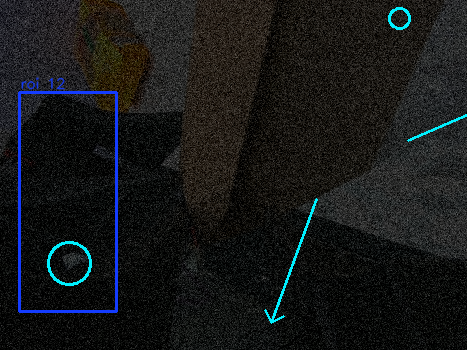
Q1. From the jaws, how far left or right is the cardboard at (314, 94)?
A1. right by 4.4 centimetres

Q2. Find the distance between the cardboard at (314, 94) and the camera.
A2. 13.5 centimetres

